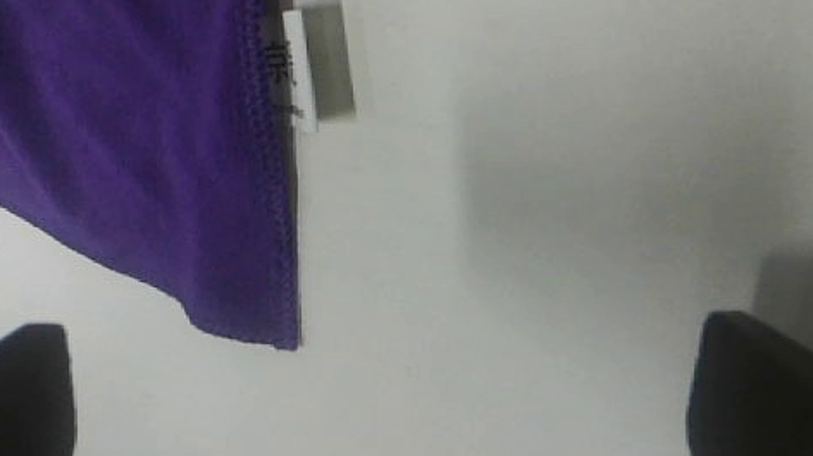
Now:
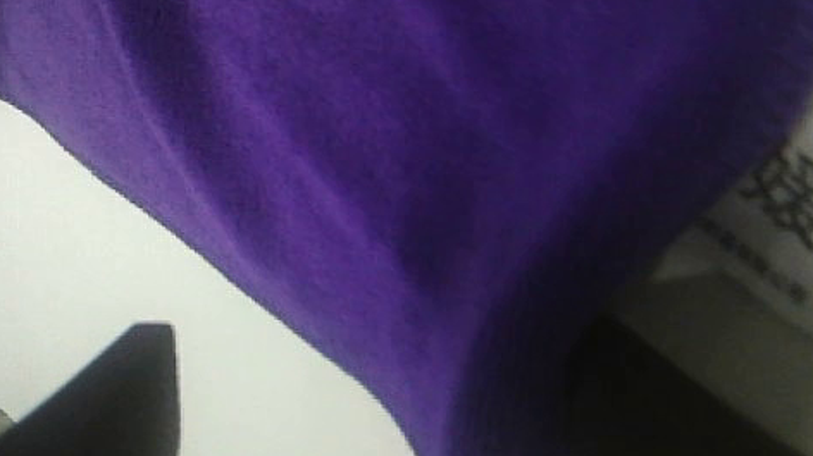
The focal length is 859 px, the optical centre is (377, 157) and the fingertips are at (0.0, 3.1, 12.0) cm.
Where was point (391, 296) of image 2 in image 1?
[136, 204]
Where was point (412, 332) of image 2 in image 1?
[151, 223]
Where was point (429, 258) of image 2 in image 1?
[150, 170]
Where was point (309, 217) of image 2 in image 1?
[91, 168]
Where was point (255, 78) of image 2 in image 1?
[57, 84]
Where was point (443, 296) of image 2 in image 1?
[160, 192]
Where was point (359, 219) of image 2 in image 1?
[114, 157]
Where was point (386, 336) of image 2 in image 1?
[139, 233]
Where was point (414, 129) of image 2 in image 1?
[132, 89]
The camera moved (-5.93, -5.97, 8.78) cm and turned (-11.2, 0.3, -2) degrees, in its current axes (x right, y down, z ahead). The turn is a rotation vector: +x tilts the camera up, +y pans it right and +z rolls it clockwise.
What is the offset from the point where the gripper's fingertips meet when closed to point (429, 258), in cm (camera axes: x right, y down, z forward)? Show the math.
Same point in image 1: (150, 170)
Lens distortion: small
Without the rotation = (150, 170) rotated by (11.2, -0.3, 2) degrees = (144, -8)
Disparity in x = 144 - 429 = -285 px
Pixels from centre = 144 - 377 = -233 px
Depth = (focal length · move right - pixels from centre · move ahead) / disparity = (859 · (-5.93) - (-233) · 8.78) / (-285) = (-5093.87 - (-2045.74)) / (-285) = -3048.13 / (-285) = 10.7 cm
Right of the camera = (x - centre x) · depth / focal length = (429 - 377) · 10.7 / 859 = 0.6 cm
Down from the camera = (y - centre y) · depth / focal length = (258 - 157) · 10.7 / 859 = 1.3 cm
From the fingertips = (right, down, depth) - fingertips = (0.6, 1.3, 10.7) - (0.0, 3.1, 12.0) = (0.6, -1.8, -1.3) cm
Between the fingers? no
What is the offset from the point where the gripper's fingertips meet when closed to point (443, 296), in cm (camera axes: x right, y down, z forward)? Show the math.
Same point in image 1: (160, 192)
Lens distortion: small
Without the rotation = (160, 192) rotated by (11.2, -0.3, 2) degrees = (154, 15)
Disparity in x = 154 - 443 = -289 px
Pixels from centre = 154 - 377 = -223 px
Depth = (focal length · move right - pixels from centre · move ahead) / disparity = (859 · (-5.93) - (-223) · 8.78) / (-289) = (-5093.87 - (-1957.94)) / (-289) = -3135.93 / (-289) = 10.9 cm
Right of the camera = (x - centre x) · depth / focal length = (443 - 377) · 10.9 / 859 = 0.8 cm
Down from the camera = (y - centre y) · depth / focal length = (296 - 157) · 10.9 / 859 = 1.8 cm
From the fingertips = (right, down, depth) - fingertips = (0.8, 1.8, 10.9) - (0.0, 3.1, 12.0) = (0.8, -1.3, -1.1) cm
Between the fingers? maybe
